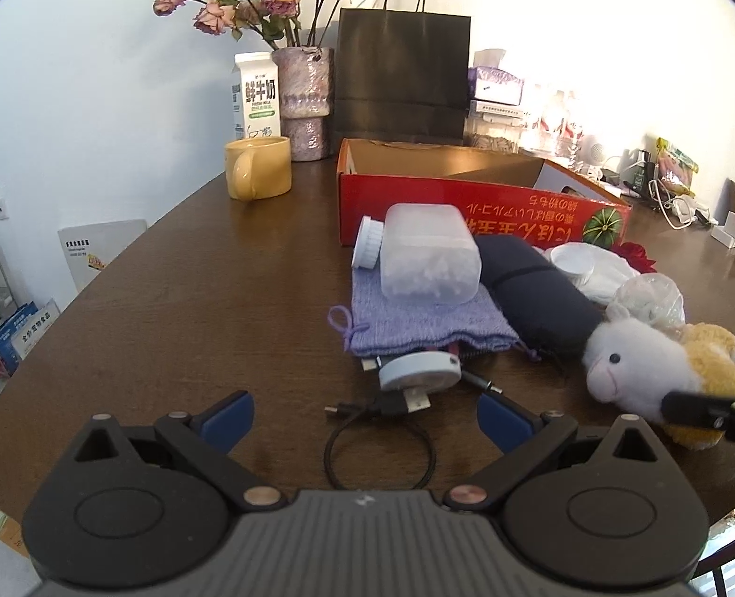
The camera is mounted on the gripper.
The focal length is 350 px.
[request] Please estimate how far the spot at pixel column 515, row 284 lies from the spot at pixel column 326, row 355. I need it in inches. Return JSON.
[reply] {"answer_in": 5.5}
[request] What depth does the camera see the spot at pixel column 600, row 345 at, in inches? Return JSON.
[reply] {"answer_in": 7.0}
[request] Less than 4.6 inches between the lens and the spot at pixel column 326, row 355? Return JSON.
[reply] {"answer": false}
[request] What is the true 3D distance from the spot at pixel column 208, row 253 to the spot at pixel column 551, row 172, in inches? Return JSON.
[reply] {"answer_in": 19.6}
[request] Compute the depth of the spot at pixel column 97, row 329 in camera coordinates. I need it in inches. Return JSON.
[reply] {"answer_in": 8.6}
